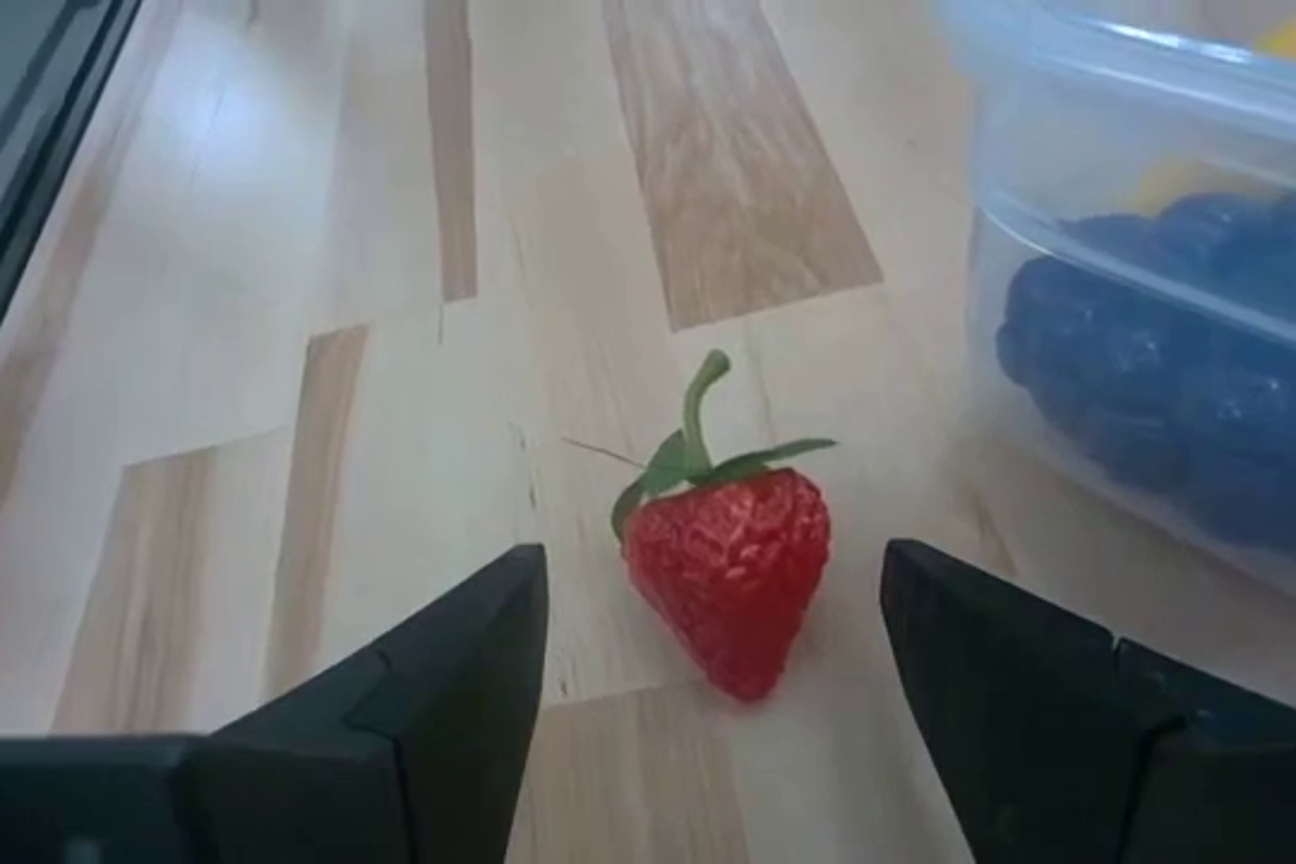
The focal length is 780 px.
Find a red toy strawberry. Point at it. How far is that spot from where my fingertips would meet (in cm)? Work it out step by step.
Where the fingertips would meet: at (720, 570), depth ≈ 10.9 cm
Red toy strawberry: at (723, 541), depth ≈ 11.4 cm
Ahead = object depth - fingertip depth = 11.4 - 10.9 = 0.5 cm
Right of the fingertips ≈ 0.1 cm
Down from the fingertips ≈ -0.3 cm
Distance = √(ahead² + right² + down²) = √(0.5² + 0.1² + (-0.3)²) = 0.6 cm
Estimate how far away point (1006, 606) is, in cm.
8.2
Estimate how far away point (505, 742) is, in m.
0.083
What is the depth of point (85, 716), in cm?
14.7
